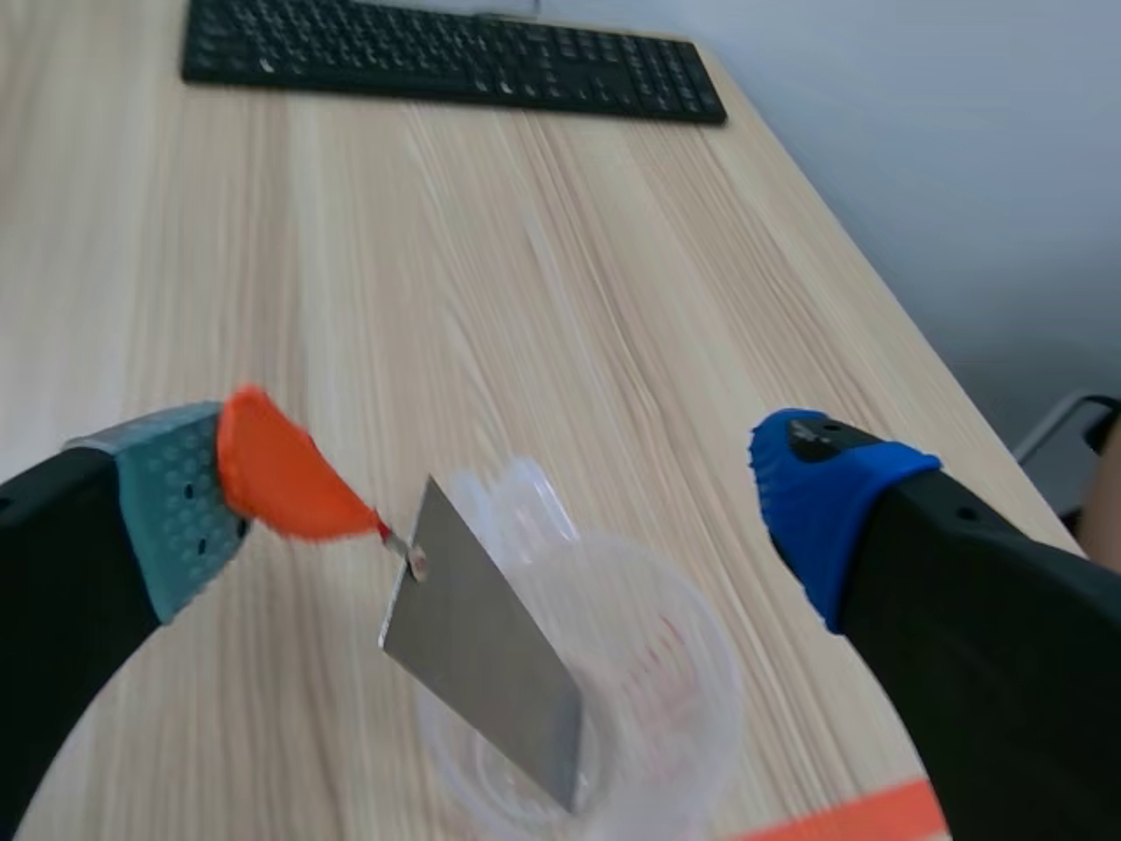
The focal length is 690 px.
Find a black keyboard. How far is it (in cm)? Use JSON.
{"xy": [447, 53], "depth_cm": 52.4}
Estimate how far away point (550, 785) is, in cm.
22.5
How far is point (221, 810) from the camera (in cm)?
22.7
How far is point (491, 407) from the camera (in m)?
0.351
